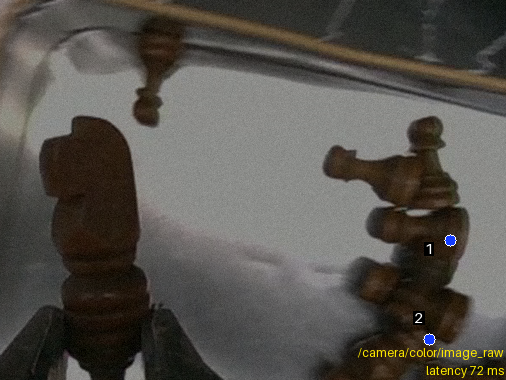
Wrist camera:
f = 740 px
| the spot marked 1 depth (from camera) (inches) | 8.9 |
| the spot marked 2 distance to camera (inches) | 9.0 |
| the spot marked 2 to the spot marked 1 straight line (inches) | 1.2 |
